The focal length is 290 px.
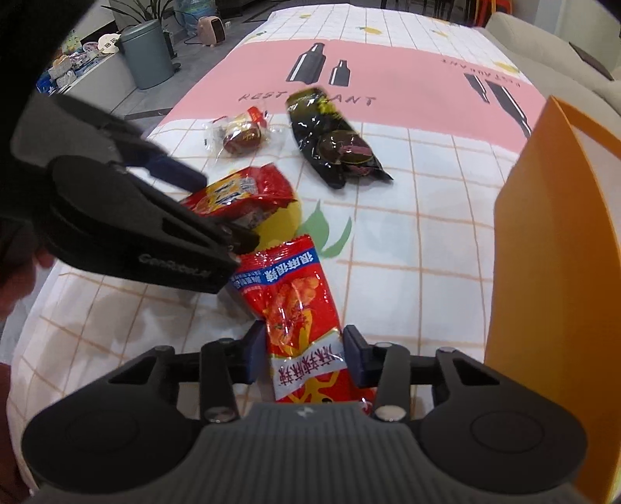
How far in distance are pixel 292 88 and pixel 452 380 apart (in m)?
0.352

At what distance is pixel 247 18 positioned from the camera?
1.913 metres

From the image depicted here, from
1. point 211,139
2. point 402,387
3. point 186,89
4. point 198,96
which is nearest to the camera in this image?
point 402,387

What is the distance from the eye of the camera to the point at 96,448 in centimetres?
3.6

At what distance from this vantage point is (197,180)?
0.583 ft

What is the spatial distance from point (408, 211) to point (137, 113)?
4.701 feet

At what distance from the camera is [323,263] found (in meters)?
0.193

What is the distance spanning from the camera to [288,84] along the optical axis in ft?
1.045

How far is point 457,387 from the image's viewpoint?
62 mm

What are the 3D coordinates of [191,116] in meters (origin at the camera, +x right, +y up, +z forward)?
(-0.143, 0.175, 0.300)

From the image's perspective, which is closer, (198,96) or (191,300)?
(191,300)

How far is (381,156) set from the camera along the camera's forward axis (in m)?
0.242

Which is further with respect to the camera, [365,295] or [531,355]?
[365,295]

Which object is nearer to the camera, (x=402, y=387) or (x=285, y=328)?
(x=402, y=387)

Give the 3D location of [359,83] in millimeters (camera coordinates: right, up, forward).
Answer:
(65, 228, 316)

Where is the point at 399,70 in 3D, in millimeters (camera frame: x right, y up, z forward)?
(133, 278, 340)

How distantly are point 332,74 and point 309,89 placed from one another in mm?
164

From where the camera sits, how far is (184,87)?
117.0 centimetres

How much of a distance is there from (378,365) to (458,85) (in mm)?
420

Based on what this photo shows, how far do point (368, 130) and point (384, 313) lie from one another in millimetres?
184

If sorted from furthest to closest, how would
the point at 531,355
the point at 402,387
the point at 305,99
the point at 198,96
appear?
the point at 198,96 → the point at 305,99 → the point at 531,355 → the point at 402,387

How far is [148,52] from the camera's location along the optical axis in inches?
42.05

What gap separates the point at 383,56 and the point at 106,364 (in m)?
0.528
